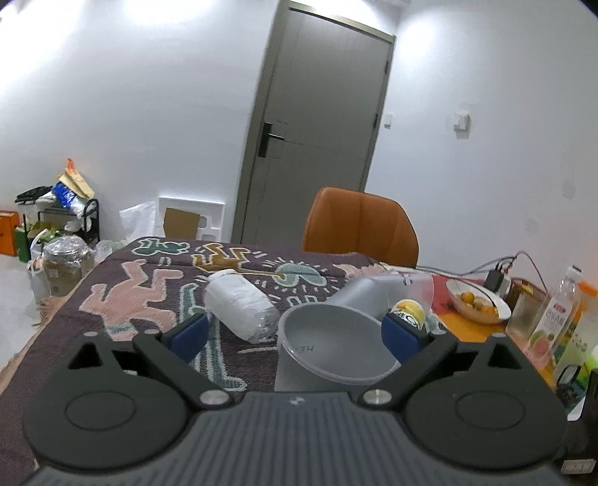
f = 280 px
Question: Measured from the camera, is the door at (321, 123) farther than the spot at (192, 71)?
Answer: Yes.

Question: I'd like the distance from the camera to the spot at (141, 151). (Unit: m) Just the number.
Answer: 1.52

Question: What's the z-distance of the spot at (246, 151) from the camera, in m? Just the number.
Answer: 1.69

Question: Which is the closer of the two, the spot at (450, 143) or the spot at (91, 144)?
Answer: spot at (450, 143)

Question: depth from camera for the spot at (436, 182)
(Unit: m) Just the number.
Answer: 1.24

Question: How far off is the spot at (105, 163) from whoever took this picture, in m? Just the number.
Answer: 1.47

Question: How far is the door at (321, 123) from the spot at (141, 151), in m? Just the number.
Answer: 1.21

